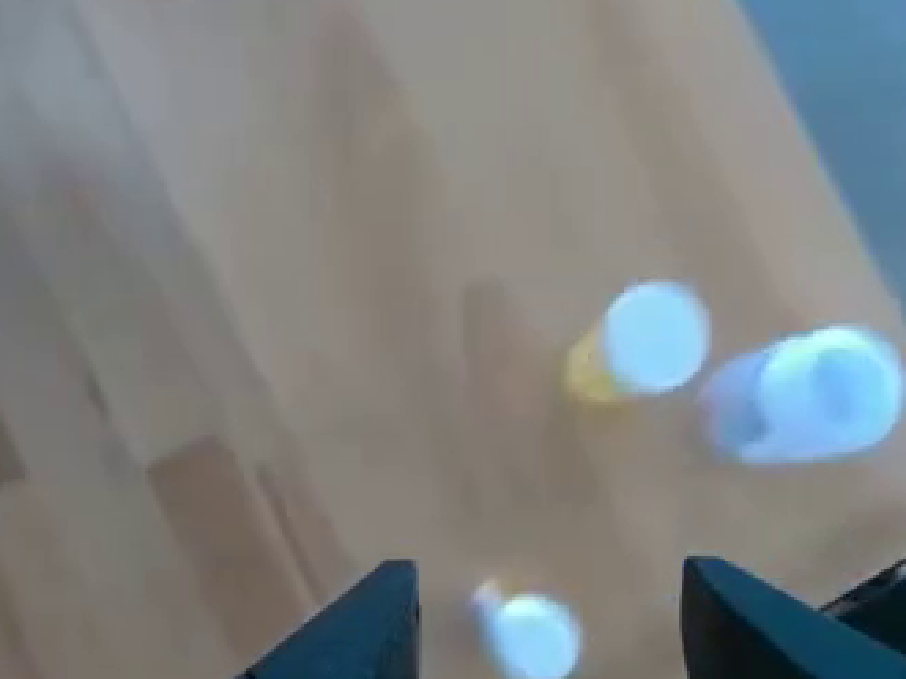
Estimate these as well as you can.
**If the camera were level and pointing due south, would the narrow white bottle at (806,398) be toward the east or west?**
West.

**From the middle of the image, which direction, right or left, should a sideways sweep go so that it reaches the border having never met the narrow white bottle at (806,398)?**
Left.

